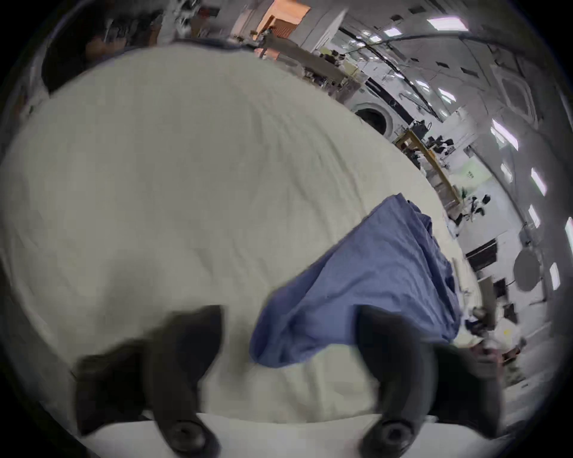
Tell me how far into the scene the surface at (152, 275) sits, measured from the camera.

4.1 in

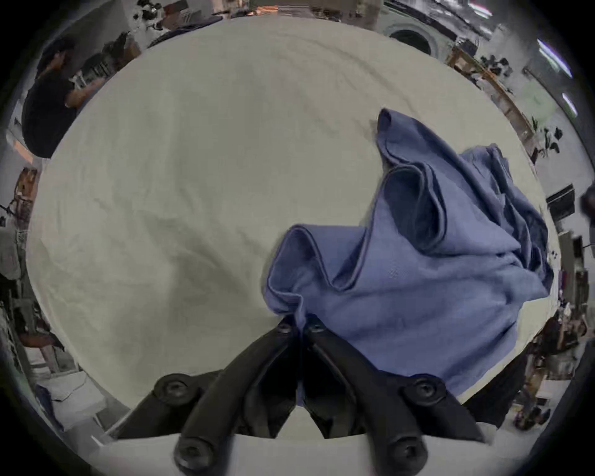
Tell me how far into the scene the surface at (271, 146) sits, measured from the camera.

4.7 in

